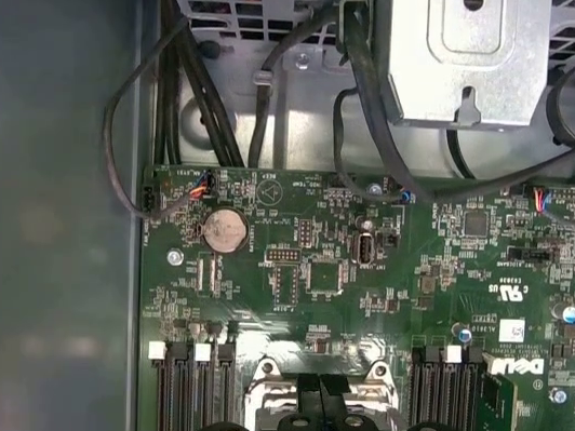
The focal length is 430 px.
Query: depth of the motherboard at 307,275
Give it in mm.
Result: 212
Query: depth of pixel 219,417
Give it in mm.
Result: 208
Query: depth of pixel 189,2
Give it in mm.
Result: 178
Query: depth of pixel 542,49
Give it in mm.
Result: 128
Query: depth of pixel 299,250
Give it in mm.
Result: 211
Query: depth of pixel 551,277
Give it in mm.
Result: 215
